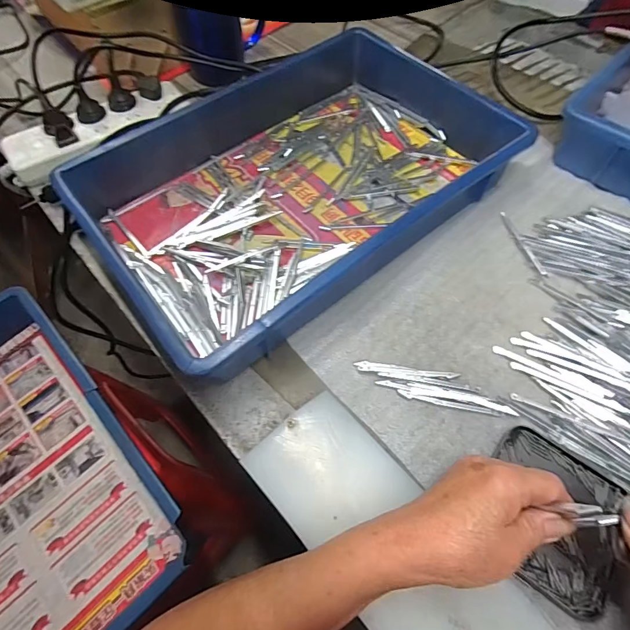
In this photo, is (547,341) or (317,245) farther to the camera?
(317,245)

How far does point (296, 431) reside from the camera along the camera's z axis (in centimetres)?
33.9

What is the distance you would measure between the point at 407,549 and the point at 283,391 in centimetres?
16.8

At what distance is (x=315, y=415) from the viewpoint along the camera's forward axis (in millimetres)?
345

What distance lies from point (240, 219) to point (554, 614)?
0.425 metres

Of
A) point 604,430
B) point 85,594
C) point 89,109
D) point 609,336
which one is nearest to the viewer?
point 604,430

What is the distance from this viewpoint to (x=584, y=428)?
330 mm

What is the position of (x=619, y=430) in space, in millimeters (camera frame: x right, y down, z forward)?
(247, 93, 323)

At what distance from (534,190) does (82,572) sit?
65.9cm

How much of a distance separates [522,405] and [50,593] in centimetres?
51.1

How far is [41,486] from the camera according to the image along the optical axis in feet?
1.550

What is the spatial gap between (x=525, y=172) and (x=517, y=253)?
0.116 m

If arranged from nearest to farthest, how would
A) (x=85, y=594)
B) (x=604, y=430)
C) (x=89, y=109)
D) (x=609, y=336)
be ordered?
1. (x=604, y=430)
2. (x=609, y=336)
3. (x=85, y=594)
4. (x=89, y=109)

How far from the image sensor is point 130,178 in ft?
1.476

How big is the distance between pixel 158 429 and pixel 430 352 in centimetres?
81.9

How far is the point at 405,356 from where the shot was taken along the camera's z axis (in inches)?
14.62

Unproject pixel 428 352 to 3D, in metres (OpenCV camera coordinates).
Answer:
(0.106, 0.036, 0.373)

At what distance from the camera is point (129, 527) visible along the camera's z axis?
1.475 feet

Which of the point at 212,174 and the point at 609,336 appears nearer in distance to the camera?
the point at 609,336

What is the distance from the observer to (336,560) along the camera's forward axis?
233mm

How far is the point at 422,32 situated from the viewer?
61.6 cm

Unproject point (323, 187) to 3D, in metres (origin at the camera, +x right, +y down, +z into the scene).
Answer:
(0.011, -0.151, 0.472)

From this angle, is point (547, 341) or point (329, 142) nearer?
point (547, 341)
